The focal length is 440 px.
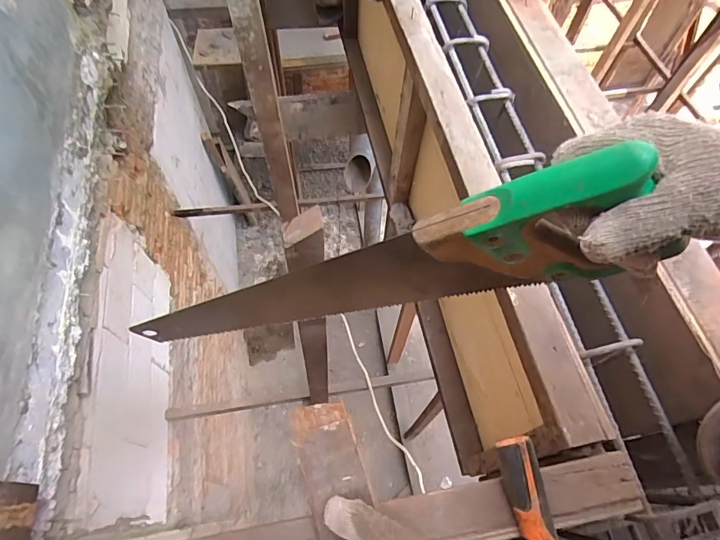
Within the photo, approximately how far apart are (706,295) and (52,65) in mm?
1604

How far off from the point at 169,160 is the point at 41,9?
1.27 m

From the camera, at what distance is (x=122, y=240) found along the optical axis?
1.66 metres

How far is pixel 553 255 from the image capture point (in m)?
0.31

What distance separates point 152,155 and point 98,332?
1.18 meters

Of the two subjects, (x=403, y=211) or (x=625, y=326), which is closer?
(x=625, y=326)

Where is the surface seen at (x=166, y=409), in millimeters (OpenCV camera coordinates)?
(-785, 568, 1777)

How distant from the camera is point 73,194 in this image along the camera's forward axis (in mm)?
1279

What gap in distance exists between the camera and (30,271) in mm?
1014

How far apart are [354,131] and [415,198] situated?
1.569 ft

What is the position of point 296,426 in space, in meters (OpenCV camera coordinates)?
(-0.060, 0.149, 0.415)

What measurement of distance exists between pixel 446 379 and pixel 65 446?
0.96 metres

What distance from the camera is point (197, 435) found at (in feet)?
7.15

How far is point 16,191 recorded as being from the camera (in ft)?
3.30

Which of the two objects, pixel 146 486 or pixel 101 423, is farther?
pixel 146 486

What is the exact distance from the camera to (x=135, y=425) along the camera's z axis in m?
1.55

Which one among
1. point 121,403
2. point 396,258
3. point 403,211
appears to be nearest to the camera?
point 396,258

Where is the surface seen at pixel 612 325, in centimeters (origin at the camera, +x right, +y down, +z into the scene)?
(30.8, 6.7, 53.3)

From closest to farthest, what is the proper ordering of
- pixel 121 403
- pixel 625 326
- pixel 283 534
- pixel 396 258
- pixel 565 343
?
pixel 396 258 < pixel 283 534 < pixel 565 343 < pixel 625 326 < pixel 121 403

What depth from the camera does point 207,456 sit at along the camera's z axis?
2.33 meters

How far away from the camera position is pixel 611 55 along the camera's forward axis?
2372mm

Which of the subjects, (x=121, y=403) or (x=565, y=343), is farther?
(x=121, y=403)

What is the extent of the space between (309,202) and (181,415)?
4.127 ft
